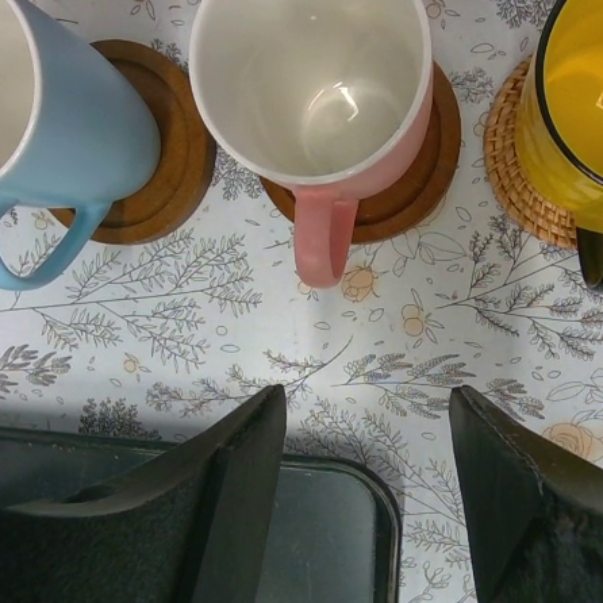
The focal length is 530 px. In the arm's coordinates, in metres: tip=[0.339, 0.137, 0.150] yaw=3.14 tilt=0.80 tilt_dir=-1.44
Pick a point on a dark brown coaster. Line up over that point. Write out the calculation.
Dark brown coaster: at (402, 206)
Going straight down, the gripper lands at: (407, 344)
Error right in the picture ~ -0.002 m
Error up in the picture ~ 0.072 m
Picture right, in the arm's axes = (cos(yaw), sin(yaw)) = (cos(3.14), sin(3.14)) = (-1.000, 0.002)
Picture up, in the arm's axes = (-sin(yaw), cos(yaw)) = (-0.002, -1.000)
Move = error right * picture right + error up * picture up = -0.002 * (-1.000, 0.002) + 0.072 * (-0.002, -1.000) = (0.002, -0.072) m
Goal = tip + move = (0.339, 0.137) + (0.002, -0.072) = (0.341, 0.065) m
Distance to move = sqrt(0.002**2 + (-0.072)**2) = 0.072 m
Lined up before the move (within 0.02 m)? 0.072 >= 0.02, so no
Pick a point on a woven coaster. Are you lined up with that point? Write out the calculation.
Woven coaster: at (541, 216)
Going straight down, the gripper lands at: (407, 344)
Error right in the picture ~ 0.068 m
Error up in the picture ~ 0.066 m
Picture right, in the arm's axes = (cos(yaw), sin(yaw)) = (cos(3.14), sin(3.14)) = (-1.000, 0.002)
Picture up, in the arm's axes = (-sin(yaw), cos(yaw)) = (-0.002, -1.000)
Move = error right * picture right + error up * picture up = 0.068 * (-1.000, 0.002) + 0.066 * (-0.002, -1.000) = (-0.068, -0.066) m
Goal = tip + move = (0.339, 0.137) + (-0.068, -0.066) = (0.271, 0.071) m
Distance to move = sqrt((-0.068)**2 + (-0.066)**2) = 0.095 m
Lined up (within 0.02 m)? 0.095 >= 0.02, so no
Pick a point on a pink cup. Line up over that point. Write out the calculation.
Pink cup: at (312, 88)
Going straight down, the gripper lands at: (407, 344)
Error right in the picture ~ -0.045 m
Error up in the picture ~ 0.129 m
Picture right, in the arm's axes = (cos(yaw), sin(yaw)) = (cos(3.14), sin(3.14)) = (-1.000, 0.002)
Picture up, in the arm's axes = (-sin(yaw), cos(yaw)) = (-0.002, -1.000)
Move = error right * picture right + error up * picture up = -0.045 * (-1.000, 0.002) + 0.129 * (-0.002, -1.000) = (0.045, -0.129) m
Goal = tip + move = (0.339, 0.137) + (0.045, -0.129) = (0.384, 0.008) m
Distance to move = sqrt(0.045**2 + (-0.129)**2) = 0.137 m
Lined up before the move (within 0.02 m)? 0.137 >= 0.02, so no
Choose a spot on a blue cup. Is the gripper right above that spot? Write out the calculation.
Blue cup: at (42, 127)
Going straight down, the gripper lands at: (407, 344)
Error right in the picture ~ -0.124 m
Error up in the picture ~ 0.089 m
Picture right, in the arm's axes = (cos(yaw), sin(yaw)) = (cos(3.14), sin(3.14)) = (-1.000, 0.002)
Picture up, in the arm's axes = (-sin(yaw), cos(yaw)) = (-0.002, -1.000)
Move = error right * picture right + error up * picture up = -0.124 * (-1.000, 0.002) + 0.089 * (-0.002, -1.000) = (0.124, -0.089) m
Goal = tip + move = (0.339, 0.137) + (0.124, -0.089) = (0.463, 0.048) m
Distance to move = sqrt(0.124**2 + (-0.089)**2) = 0.153 m
Lined up (within 0.02 m)? 0.153 >= 0.02, so no
